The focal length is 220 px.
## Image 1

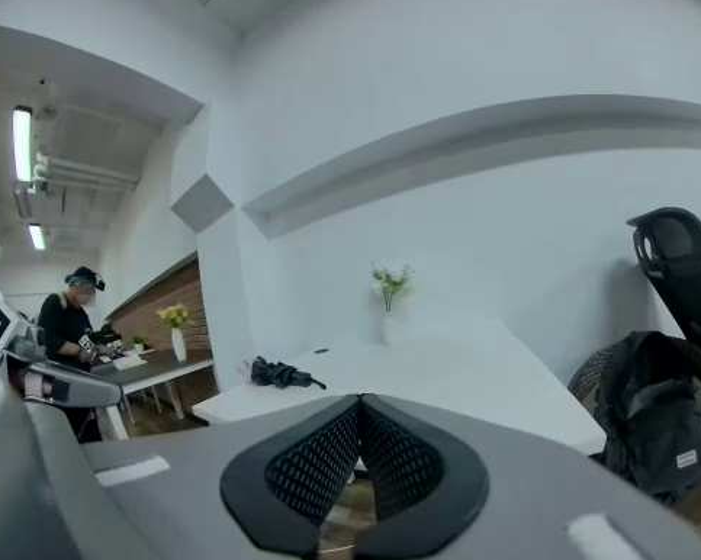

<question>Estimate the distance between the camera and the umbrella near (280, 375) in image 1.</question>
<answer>Roughly 21 inches.</answer>
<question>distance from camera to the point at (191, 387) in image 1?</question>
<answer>Roughly 63 inches from the viewpoint.</answer>
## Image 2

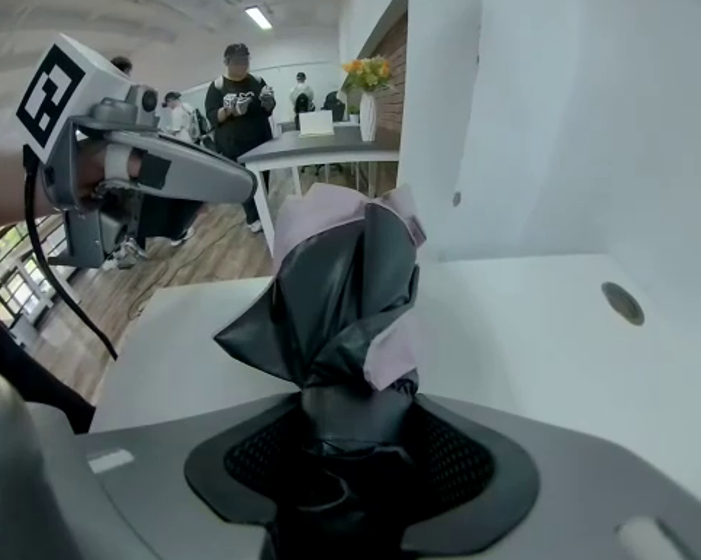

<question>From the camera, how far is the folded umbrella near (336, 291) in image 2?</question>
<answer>That's 4 inches.</answer>
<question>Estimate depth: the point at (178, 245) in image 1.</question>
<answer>About 53 inches.</answer>
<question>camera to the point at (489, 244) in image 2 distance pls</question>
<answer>The point at (489, 244) in image 2 sits about 18 inches away.</answer>
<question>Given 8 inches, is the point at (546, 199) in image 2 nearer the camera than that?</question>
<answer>No.</answer>
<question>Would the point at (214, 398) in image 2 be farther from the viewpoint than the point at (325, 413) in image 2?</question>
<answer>Yes.</answer>
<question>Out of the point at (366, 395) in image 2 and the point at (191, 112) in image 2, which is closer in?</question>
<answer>The point at (366, 395) in image 2 is closest.</answer>
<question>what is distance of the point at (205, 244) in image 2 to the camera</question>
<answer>Estimated at 75 inches.</answer>
